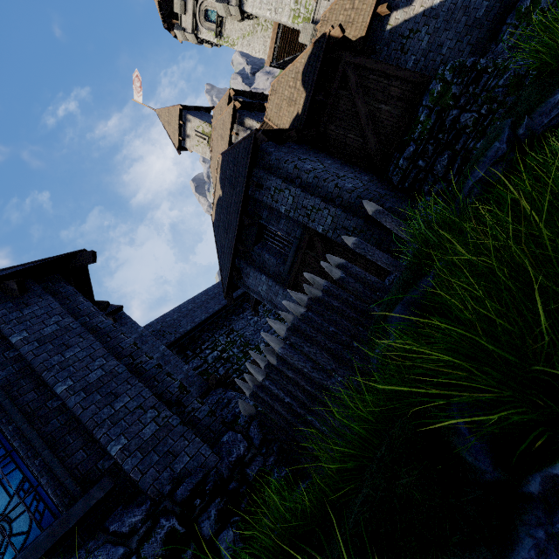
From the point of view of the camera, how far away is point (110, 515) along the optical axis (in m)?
3.91

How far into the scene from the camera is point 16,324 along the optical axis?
5465 millimetres

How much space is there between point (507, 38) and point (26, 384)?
15892 mm

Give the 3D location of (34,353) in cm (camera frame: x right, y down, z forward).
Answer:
(-450, 136, 513)

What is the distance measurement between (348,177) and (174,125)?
24057 millimetres

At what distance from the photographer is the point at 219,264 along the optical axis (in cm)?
1327

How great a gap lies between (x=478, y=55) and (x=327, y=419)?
13.0 meters

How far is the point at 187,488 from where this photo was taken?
411cm

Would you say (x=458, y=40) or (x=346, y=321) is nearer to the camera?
(x=346, y=321)

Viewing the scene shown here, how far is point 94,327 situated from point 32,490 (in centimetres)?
290

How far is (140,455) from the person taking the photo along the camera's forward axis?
4352 mm

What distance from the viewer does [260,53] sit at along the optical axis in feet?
117

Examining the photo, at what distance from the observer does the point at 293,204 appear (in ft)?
30.3

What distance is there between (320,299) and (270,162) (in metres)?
5.90

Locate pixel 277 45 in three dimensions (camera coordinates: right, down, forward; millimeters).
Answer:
(-268, -28631, 34250)

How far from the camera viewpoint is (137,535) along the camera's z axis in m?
3.60

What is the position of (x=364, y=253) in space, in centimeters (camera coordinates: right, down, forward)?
(179, -54, 589)

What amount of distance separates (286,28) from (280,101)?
30479mm

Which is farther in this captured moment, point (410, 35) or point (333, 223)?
point (410, 35)

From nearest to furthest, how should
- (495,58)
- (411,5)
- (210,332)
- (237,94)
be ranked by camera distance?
(495,58) → (411,5) → (237,94) → (210,332)

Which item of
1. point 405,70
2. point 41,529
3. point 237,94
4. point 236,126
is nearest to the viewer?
point 41,529

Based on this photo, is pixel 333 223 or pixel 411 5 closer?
pixel 333 223

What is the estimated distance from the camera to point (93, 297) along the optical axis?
26.2 ft
